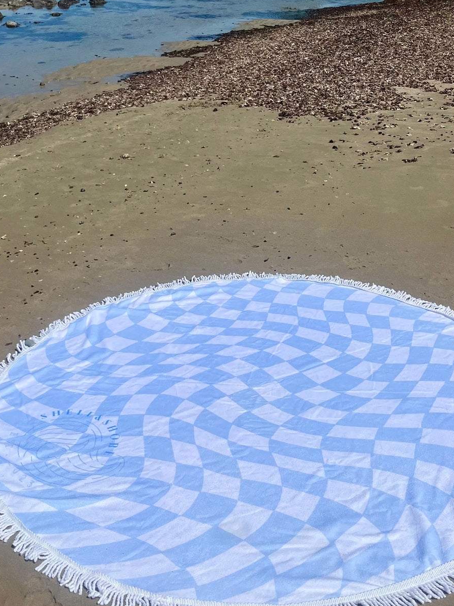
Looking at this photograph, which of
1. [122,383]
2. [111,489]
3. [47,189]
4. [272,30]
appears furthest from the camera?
[272,30]

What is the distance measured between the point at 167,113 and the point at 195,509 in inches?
316

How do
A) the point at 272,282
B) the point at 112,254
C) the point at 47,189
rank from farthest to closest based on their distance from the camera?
the point at 47,189, the point at 112,254, the point at 272,282

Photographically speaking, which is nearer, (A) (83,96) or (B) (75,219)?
(B) (75,219)

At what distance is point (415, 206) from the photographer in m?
6.84

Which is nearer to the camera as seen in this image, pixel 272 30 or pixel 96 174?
pixel 96 174

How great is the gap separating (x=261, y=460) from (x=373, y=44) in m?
12.3

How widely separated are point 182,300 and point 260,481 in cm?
203

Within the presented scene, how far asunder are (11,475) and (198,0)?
25388 mm

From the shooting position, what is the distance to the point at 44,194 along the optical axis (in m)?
7.64

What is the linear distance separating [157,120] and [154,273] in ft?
15.5

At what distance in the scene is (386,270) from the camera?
572 centimetres

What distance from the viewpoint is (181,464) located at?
3.50m

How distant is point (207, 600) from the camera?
297 centimetres

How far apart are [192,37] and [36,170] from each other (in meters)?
10.8

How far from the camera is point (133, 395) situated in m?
4.01

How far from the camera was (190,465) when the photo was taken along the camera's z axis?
3.49 m

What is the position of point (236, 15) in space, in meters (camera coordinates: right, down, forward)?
(0.32, -9.75, 20.99)

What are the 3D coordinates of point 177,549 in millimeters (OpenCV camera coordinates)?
(-240, 1170, 3138)

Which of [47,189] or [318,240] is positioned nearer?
[318,240]

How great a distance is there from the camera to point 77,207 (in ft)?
23.9

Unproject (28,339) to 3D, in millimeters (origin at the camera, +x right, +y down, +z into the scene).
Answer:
(-1523, 277, 4890)

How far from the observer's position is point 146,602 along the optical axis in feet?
9.87
